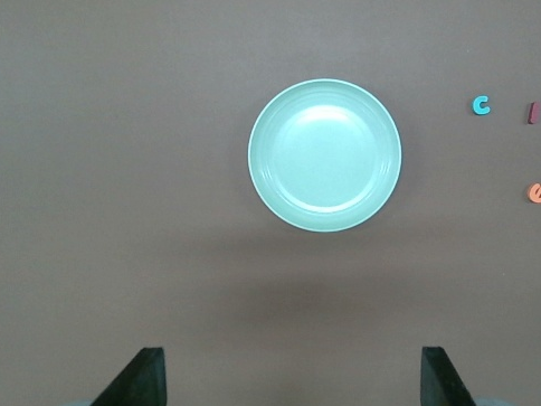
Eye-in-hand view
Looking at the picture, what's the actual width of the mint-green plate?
196 millimeters
